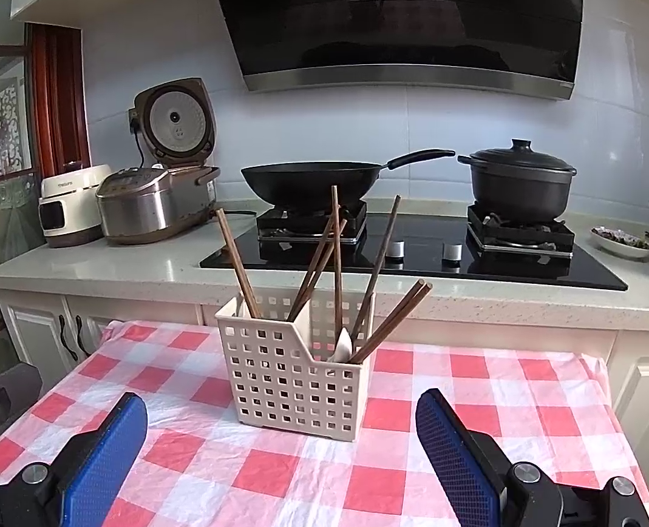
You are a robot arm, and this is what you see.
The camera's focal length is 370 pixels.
1. Is point (x=82, y=221) nearer than 180 centimetres to the camera or not? Yes or no?
yes
2. Point (x=91, y=164) is how far from the camera? Reply in plain English.
It's about 124.0 centimetres away.
3. How far does the camera sit from point (x=144, y=153)? Reply in plain English.
Point (x=144, y=153) sits about 116.7 centimetres away.
4. Looking at this photo, is point (x=176, y=520) or point (x=231, y=54) farther from where the picture was taken? Reply in plain English.
Point (x=231, y=54), by depth.
5. Camera distance of point (x=529, y=221)? Reply in plain English.
About 67.6 centimetres.
